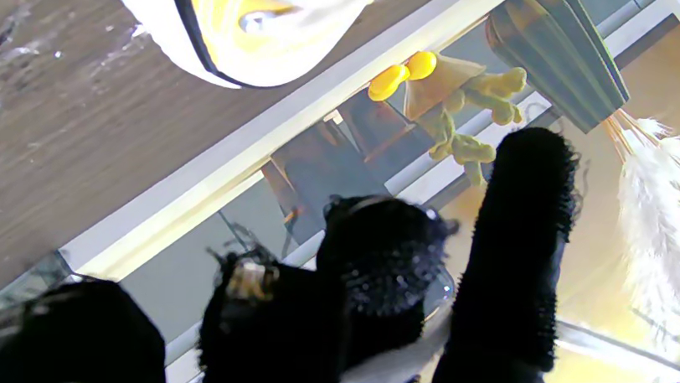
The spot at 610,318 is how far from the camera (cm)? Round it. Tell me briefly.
In camera coordinates, the spot at 610,318 has a depth of 54 cm.
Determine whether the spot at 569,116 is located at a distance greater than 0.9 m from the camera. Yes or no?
No.
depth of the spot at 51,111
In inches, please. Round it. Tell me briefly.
From the lens, the spot at 51,111 is about 7 in away.
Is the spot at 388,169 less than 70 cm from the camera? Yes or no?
Yes.
